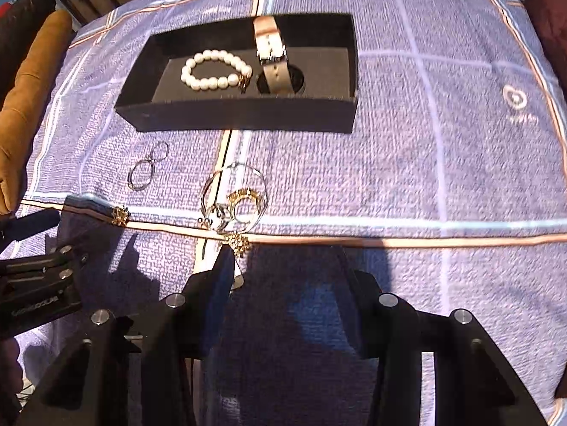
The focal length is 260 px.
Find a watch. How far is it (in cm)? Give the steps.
Pixel: (272, 55)
Endpoints: (257, 58), (286, 52)
Apparent size = √((286 − 257)² + (58 − 52)²) = 30 px
Physical size ≈ 1.9 cm
Depth = focal length × physical size ÷ apparent size = 260 × 1.9 ÷ 30 = 16.5 cm
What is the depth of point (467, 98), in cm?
17.3
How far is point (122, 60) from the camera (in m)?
0.27
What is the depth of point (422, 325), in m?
0.07
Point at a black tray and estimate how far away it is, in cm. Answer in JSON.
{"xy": [262, 111], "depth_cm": 17.7}
